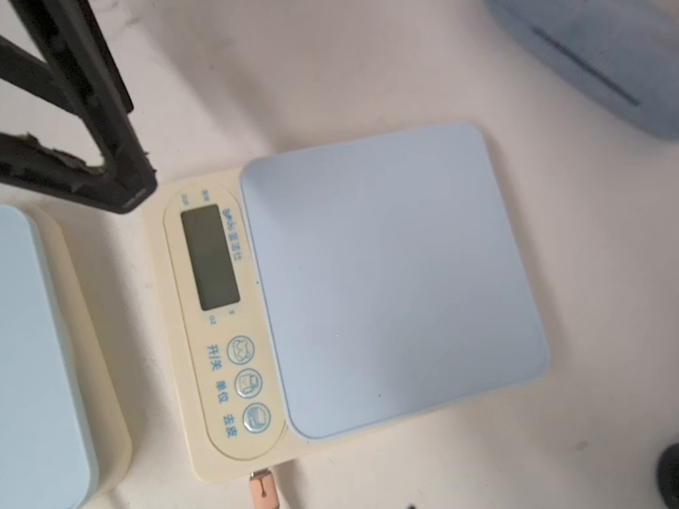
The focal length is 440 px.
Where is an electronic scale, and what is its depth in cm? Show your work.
Position in the image: (349, 309)
Opposite edges: (170, 339), (516, 244)
Size in pixels = sqrt((516 - 170)^2 + (339 - 244)^2) = 359 px
Physical size: about 17.3 cm
Depth = focal length * physical size / size in pixels = 440 * 17.3 / 359 = 21.2 cm
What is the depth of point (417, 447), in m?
0.228
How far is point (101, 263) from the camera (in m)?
0.224
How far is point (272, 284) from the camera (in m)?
0.202
